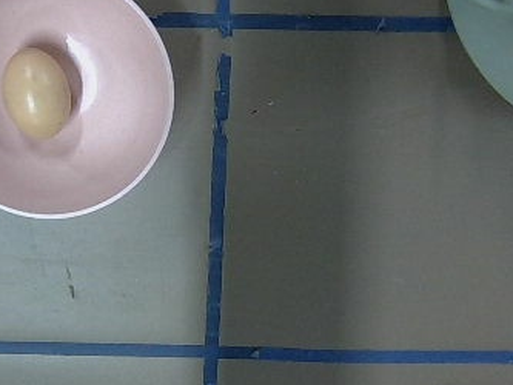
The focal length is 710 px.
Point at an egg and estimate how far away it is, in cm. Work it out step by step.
Position in the image: (36, 91)
Endpoints: (13, 57), (60, 129)
Apparent span = √((60 − 13)² + (129 − 57)²) = 86 px
True span ≈ 5.4 cm
Depth = focal length × true span / apparent span = 710 × 5.4 / 86 = 44.6 cm
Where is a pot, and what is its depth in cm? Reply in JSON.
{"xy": [510, 17], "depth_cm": 36.9}
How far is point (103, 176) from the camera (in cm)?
45.4
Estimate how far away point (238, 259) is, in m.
0.505
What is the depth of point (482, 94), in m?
0.479
